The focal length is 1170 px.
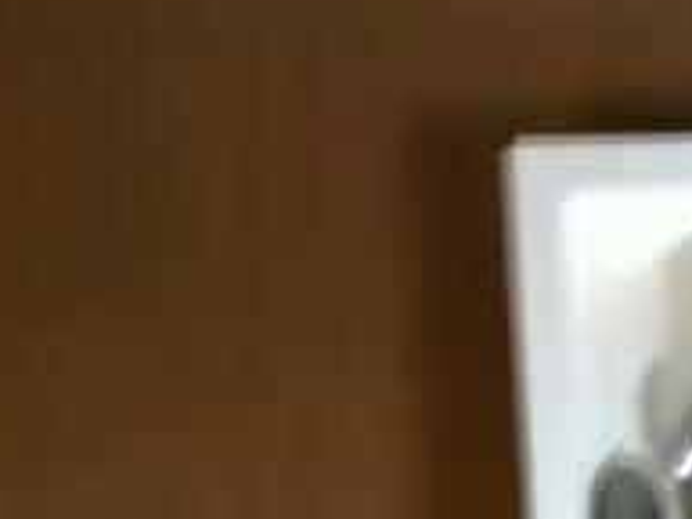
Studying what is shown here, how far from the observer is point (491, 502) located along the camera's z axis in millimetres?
431

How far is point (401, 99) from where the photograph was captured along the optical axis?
1.567 feet

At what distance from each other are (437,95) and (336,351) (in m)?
0.11

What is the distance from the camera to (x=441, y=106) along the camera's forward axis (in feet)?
1.56

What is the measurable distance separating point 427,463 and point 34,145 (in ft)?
0.67

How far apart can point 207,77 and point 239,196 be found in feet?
0.18

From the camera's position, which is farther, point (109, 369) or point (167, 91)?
point (167, 91)

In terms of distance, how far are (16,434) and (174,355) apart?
6.5cm

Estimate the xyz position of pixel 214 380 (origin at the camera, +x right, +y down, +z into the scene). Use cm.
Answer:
(-4.9, 4.6, 45.1)

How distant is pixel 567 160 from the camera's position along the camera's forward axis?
414 mm

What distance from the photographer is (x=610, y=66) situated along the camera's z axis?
1.561 ft

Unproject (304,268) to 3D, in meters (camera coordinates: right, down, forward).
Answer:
(-0.015, 0.003, 0.461)

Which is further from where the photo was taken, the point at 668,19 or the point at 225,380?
the point at 668,19

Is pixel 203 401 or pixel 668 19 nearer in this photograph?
pixel 203 401

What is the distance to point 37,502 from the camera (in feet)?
1.45

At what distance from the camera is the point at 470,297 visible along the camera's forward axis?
17.83 inches

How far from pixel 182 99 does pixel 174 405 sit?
126mm

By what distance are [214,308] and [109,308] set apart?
4.1 centimetres

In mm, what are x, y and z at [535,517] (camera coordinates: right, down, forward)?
(63, 85, 383)

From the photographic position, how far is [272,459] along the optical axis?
1.445 feet

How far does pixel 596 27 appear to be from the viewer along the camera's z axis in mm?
481
